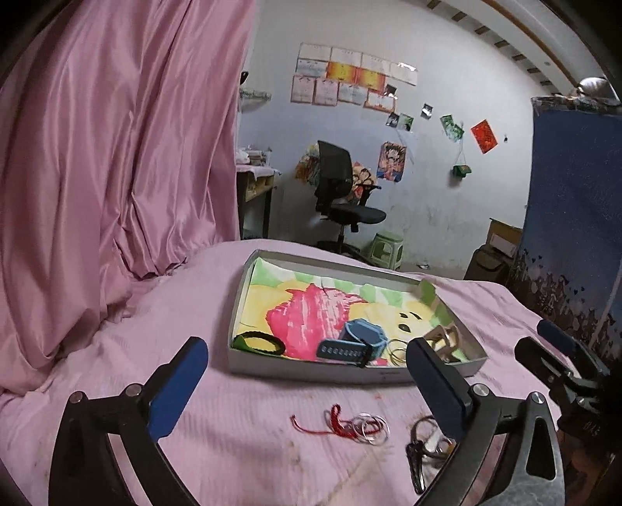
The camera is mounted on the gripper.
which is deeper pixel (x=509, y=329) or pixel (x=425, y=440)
Pixel (x=509, y=329)
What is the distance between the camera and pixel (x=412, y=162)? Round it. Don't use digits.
One hundred ninety-three centimetres
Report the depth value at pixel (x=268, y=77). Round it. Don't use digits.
One hundred sixty-one centimetres
